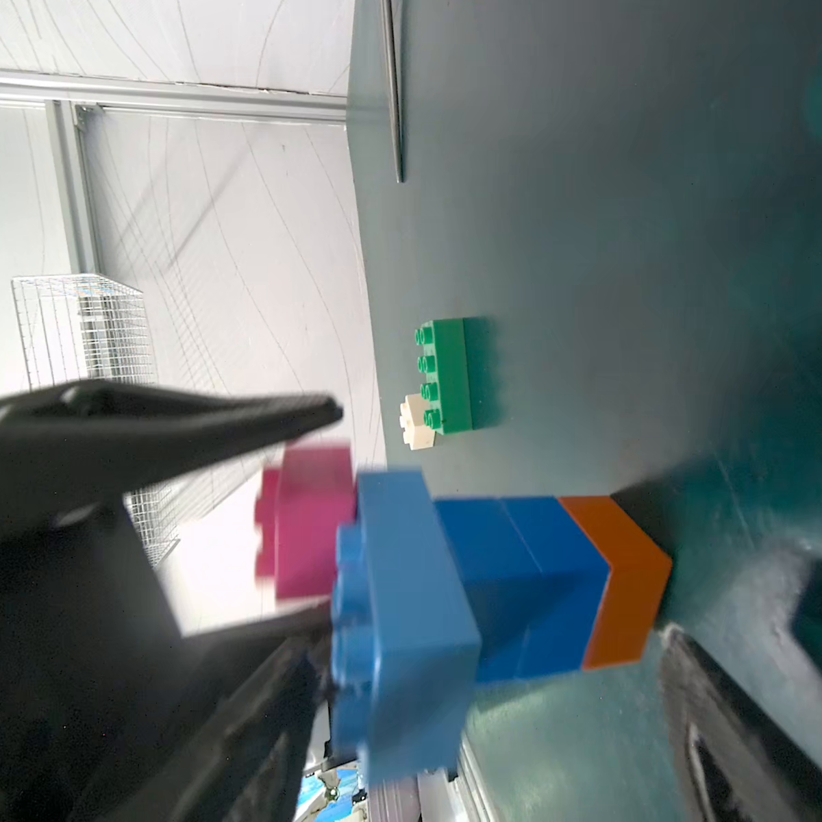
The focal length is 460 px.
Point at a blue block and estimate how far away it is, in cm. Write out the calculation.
Position in the image: (407, 643)
Edges: (334, 627), (477, 627)
Size in the image = 477 - 334 = 143 px
Real size ≈ 2.7 cm
Distance = focal length × real size / size in the image = 460 × 2.7 / 143 = 8.7 cm
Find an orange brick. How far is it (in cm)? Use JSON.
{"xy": [640, 566], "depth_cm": 11.7}
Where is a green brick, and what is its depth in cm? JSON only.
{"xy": [440, 335], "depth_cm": 27.1}
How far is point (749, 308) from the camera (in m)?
0.094
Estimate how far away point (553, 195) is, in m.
0.164
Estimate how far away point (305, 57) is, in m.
0.672
